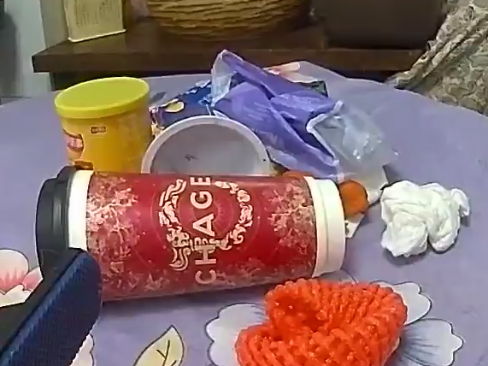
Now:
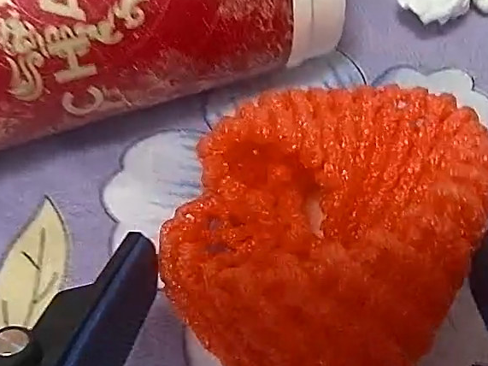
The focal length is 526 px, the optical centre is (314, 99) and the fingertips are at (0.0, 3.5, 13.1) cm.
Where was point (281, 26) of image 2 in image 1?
[310, 253]
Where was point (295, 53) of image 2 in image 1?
[317, 269]
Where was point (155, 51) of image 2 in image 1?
[246, 258]
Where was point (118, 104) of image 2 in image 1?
[222, 282]
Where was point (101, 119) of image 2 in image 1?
[211, 290]
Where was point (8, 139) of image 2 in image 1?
[159, 291]
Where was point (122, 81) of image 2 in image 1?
[227, 270]
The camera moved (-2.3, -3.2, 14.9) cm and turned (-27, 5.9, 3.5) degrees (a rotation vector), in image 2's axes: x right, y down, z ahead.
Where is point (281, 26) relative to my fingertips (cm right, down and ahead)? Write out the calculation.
In image 1: (310, 253)
Lens distortion: too large to triangulate
Depth ≈ 15.6 cm
Right of the camera = (x - centre x) · depth / focal length = (281 - 314) · 15.6 / 526 = -1.0 cm
Down from the camera = (y - centre y) · depth / focal length = (26 - 99) · 15.6 / 526 = -2.2 cm
Offset = (right, down, depth) - fingertips = (-1.0, -2.2, 15.6) - (0.0, 3.5, 13.1) = (-1.0, -5.7, 2.5) cm
Would closing now pinch that exact spot? no
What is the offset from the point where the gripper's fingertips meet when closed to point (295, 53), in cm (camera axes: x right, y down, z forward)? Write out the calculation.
In image 1: (317, 269)
Lens distortion: too large to triangulate
Depth ≈ 16.7 cm
Right of the camera = (x - centre x) · depth / focal length = (295 - 314) · 16.7 / 526 = -0.6 cm
Down from the camera = (y - centre y) · depth / focal length = (53 - 99) · 16.7 / 526 = -1.5 cm
Offset = (right, down, depth) - fingertips = (-0.6, -1.5, 16.7) - (0.0, 3.5, 13.1) = (-0.6, -5.0, 3.6) cm
Would closing now pinch that exact spot? no
